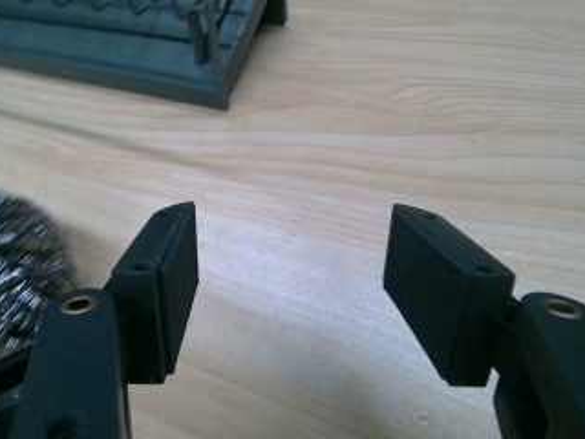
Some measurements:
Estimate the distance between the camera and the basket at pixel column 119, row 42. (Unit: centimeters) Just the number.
23.1
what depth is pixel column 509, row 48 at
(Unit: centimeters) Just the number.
23.4
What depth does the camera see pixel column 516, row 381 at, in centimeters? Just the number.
7.0
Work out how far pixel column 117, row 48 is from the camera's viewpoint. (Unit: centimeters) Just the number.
23.0
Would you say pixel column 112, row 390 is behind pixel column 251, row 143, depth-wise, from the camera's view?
no
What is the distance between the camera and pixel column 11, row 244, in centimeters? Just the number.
12.7
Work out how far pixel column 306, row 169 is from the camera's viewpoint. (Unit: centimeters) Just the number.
18.8
